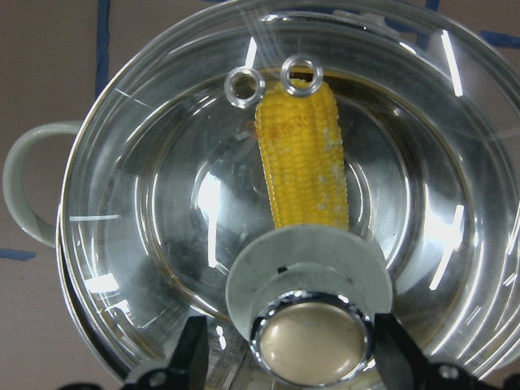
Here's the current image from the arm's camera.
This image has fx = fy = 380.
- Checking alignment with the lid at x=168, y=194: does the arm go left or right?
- left
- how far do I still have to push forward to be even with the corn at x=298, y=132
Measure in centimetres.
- 6.2 centimetres
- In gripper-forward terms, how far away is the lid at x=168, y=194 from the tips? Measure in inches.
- 4.3 inches
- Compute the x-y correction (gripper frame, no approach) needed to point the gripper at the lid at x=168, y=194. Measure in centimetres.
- 7.7 centimetres to the left; 4.6 centimetres up
